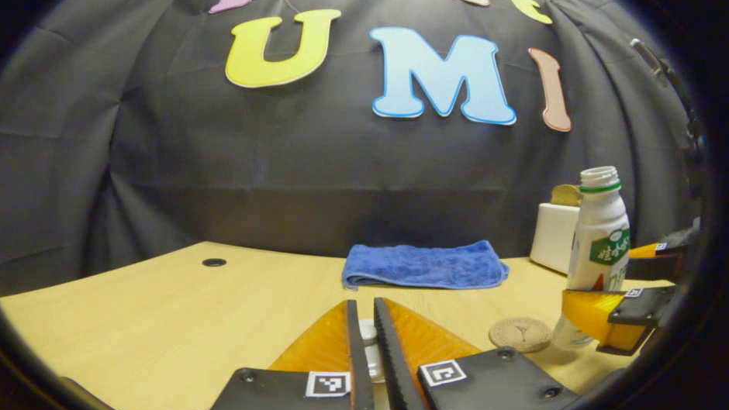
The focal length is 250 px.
I need to know: is pixel (198,171) over 40 cm from the camera? Return JSON.

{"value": true}

Please compute the straight-line distance between pixel (290,208) and pixel (294,163). Report lengths in centimetres. Return JSON.

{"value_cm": 13}

Depth of pixel (504,237) from the viewer? Report lengths in centimetres. Return JSON.

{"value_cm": 60}

please estimate depth for pixel (168,186)
Report lengths in centimetres. Return JSON.

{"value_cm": 59}

Where along the depth axis is pixel (290,208), counting from the camera? Report lengths in centimetres. Return JSON.

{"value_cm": 62}

